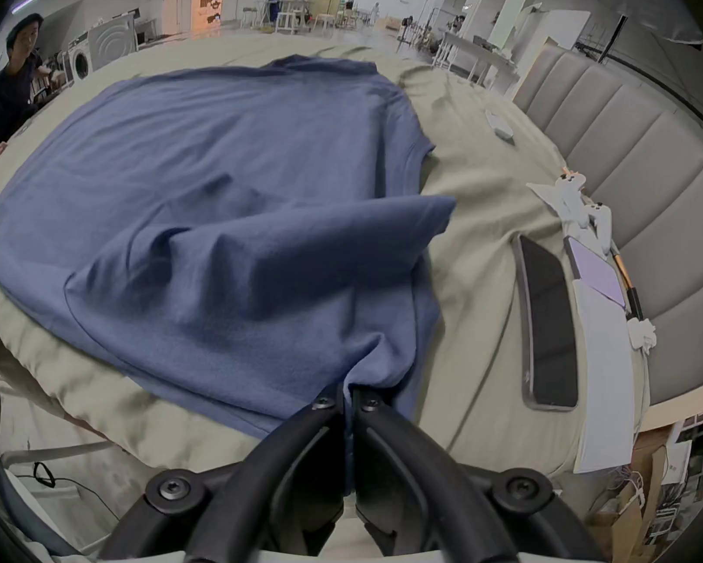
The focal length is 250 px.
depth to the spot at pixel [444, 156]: 0.258 meters
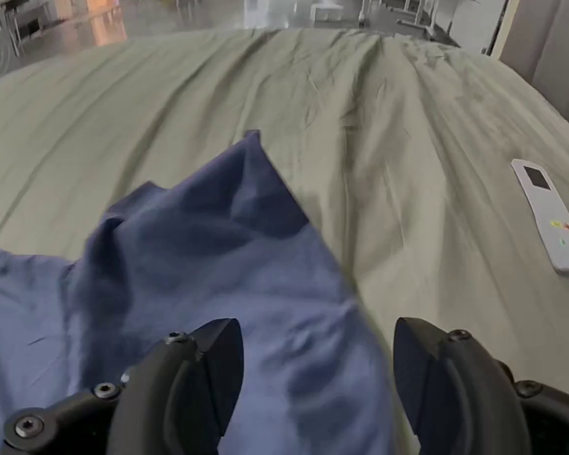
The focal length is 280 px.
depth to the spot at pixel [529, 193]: 0.216 meters
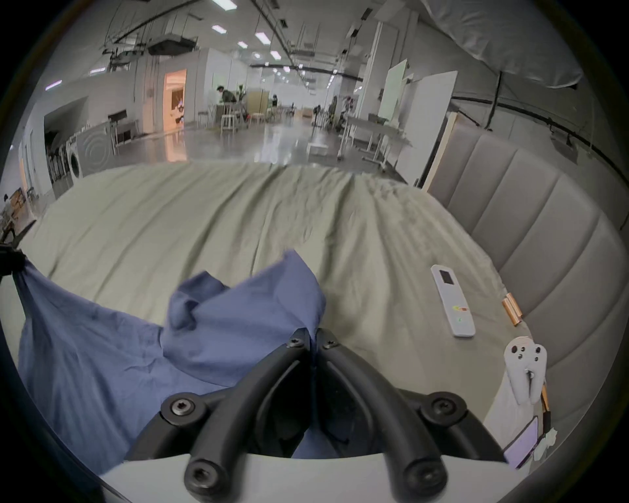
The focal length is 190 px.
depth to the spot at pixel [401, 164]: 2.543 meters
